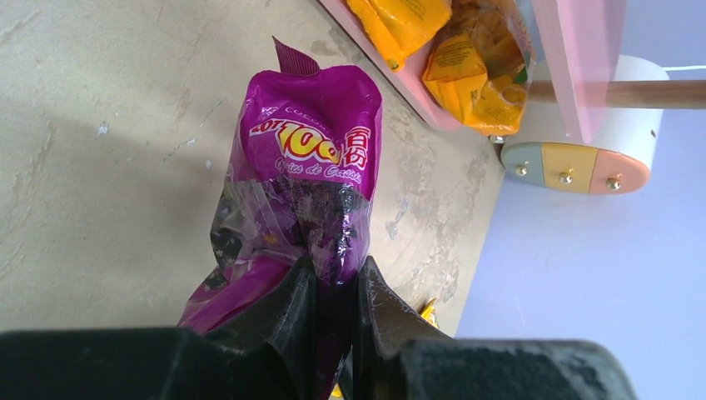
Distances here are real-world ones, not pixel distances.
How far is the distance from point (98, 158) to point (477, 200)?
60.5cm

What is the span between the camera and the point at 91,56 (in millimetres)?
206

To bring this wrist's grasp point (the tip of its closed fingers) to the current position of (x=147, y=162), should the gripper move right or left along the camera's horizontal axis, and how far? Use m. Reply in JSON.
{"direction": "left", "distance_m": 0.135}

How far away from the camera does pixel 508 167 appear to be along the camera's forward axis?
2.370ft

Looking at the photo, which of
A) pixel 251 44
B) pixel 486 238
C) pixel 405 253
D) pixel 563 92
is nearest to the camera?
pixel 251 44

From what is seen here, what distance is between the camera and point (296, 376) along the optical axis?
0.078 meters

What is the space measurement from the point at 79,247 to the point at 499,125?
41.9 cm

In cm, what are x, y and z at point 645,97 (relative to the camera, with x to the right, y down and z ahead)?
(31.5, -11.6, 38.8)

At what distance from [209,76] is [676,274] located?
2.500 ft

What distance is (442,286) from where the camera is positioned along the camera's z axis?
0.639 m

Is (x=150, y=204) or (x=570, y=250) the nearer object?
(x=150, y=204)

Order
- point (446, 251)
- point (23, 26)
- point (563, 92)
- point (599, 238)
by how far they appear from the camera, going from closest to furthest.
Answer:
point (23, 26), point (563, 92), point (446, 251), point (599, 238)

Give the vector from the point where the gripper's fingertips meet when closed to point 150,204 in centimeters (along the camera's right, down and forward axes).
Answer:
(-13.6, -2.4, 9.8)

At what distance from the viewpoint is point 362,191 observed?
12.7 cm

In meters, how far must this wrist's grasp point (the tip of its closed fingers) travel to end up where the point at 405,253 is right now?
0.381

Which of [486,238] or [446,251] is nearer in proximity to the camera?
[446,251]

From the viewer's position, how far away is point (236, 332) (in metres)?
0.072

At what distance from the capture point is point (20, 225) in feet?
0.648

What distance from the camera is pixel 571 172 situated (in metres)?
0.636

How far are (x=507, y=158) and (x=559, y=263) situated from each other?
0.233 metres

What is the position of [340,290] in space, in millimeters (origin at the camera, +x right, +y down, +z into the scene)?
(-6, 29, 121)

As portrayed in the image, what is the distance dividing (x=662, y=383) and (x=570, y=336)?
0.136m

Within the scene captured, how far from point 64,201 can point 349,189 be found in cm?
19.3

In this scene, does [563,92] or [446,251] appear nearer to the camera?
[563,92]

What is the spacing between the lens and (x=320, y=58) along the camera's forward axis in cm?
33.3

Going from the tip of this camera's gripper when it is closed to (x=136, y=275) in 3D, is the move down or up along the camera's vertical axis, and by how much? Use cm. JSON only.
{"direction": "down", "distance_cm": 2.5}

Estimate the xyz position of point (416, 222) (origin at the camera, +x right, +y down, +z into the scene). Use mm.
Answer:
(86, 27, 526)
